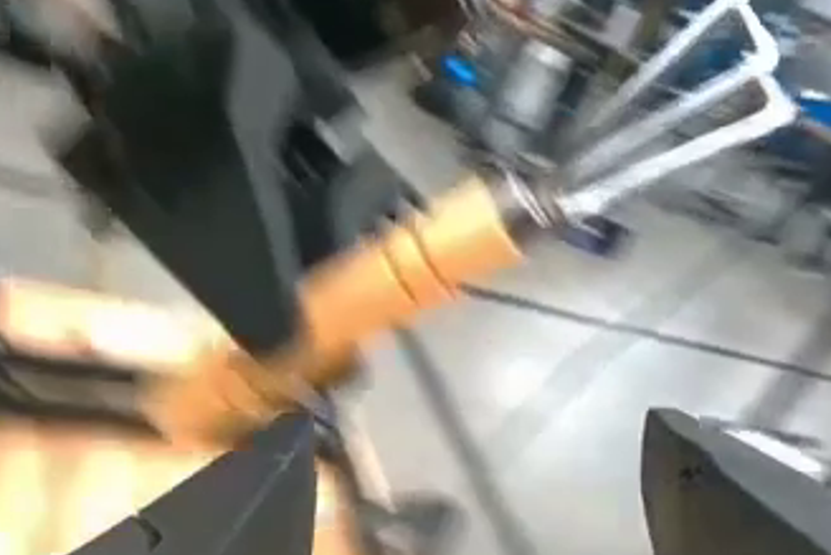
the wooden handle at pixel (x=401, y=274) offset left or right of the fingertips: left by 1.2 cm
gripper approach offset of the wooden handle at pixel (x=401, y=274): 6.1 cm
